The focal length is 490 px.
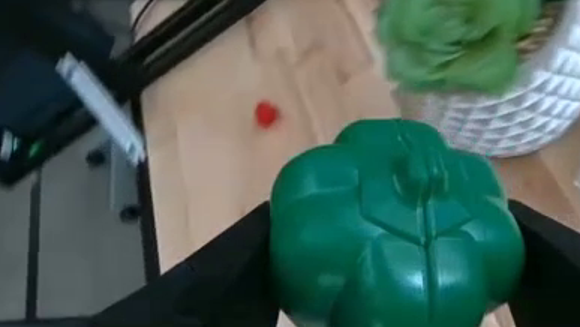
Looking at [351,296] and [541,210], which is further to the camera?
[541,210]

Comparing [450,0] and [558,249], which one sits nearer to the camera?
[558,249]

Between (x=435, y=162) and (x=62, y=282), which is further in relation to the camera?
(x=62, y=282)

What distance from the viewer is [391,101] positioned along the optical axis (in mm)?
460

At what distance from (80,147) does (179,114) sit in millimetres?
1859

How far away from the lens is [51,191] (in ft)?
7.679

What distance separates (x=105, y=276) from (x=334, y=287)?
201.2 cm

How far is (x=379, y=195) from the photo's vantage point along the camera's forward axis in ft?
0.262

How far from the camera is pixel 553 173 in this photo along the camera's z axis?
0.353 metres

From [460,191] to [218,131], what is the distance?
0.522 metres

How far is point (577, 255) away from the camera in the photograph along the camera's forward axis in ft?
0.238

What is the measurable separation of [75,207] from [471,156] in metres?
2.301

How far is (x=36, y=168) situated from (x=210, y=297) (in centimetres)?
82.1

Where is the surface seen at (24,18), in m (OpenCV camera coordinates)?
(-0.299, -0.166, 0.584)

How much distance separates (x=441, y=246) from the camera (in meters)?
0.075

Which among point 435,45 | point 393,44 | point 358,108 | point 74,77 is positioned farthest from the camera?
point 74,77

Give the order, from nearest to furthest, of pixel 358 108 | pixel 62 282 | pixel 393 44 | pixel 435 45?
pixel 435 45 → pixel 393 44 → pixel 358 108 → pixel 62 282

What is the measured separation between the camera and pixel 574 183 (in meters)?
0.340

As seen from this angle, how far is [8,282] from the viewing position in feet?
7.540

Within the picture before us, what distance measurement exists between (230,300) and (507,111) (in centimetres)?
27.4

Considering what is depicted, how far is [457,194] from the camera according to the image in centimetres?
8.0

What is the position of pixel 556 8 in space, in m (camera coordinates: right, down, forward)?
(0.156, -0.091, 0.262)

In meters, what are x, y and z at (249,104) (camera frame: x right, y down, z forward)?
(-0.045, -0.069, 0.572)
